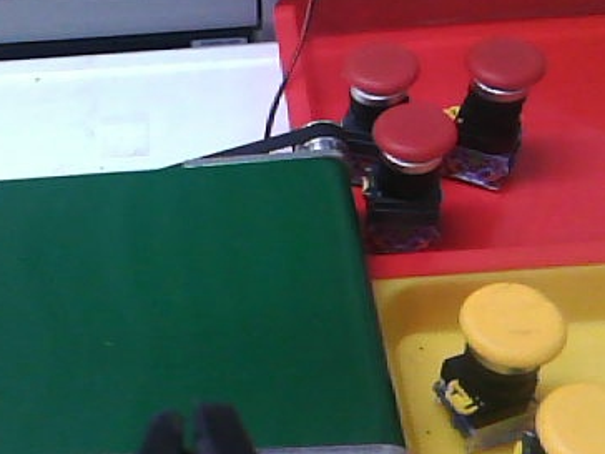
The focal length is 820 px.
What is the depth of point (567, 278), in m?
0.380
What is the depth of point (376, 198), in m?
0.404
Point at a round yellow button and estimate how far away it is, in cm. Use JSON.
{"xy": [597, 436], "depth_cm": 27.5}
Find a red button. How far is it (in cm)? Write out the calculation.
Position in the image: (413, 132)
Edge pixels: (373, 132), (456, 132)
Span in pixels = 456 − 373 = 83 px
Actual span ≈ 3.7 cm
Distance = focal length × actual span / span in pixels = 820 × 3.7 / 83 = 36.6 cm
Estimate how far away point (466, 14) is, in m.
0.547
